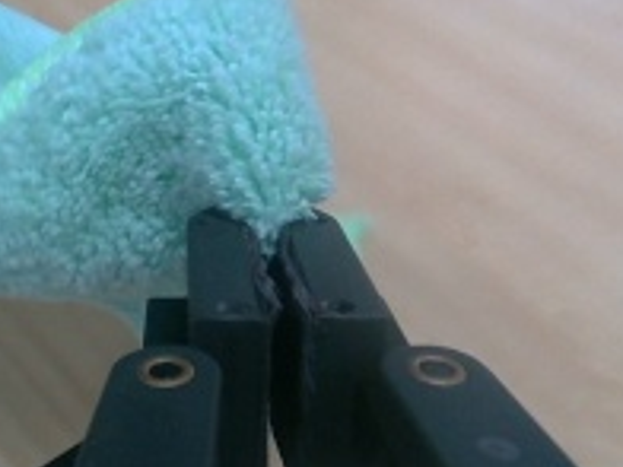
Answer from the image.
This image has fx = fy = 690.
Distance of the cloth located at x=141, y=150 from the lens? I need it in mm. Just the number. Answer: 106
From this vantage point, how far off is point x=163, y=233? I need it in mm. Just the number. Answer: 106
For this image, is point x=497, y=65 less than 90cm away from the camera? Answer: Yes
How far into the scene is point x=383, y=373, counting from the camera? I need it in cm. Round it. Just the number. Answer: 7
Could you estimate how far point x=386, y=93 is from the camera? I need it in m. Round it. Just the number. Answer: 0.33
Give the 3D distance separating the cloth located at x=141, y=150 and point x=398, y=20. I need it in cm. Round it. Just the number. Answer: 28
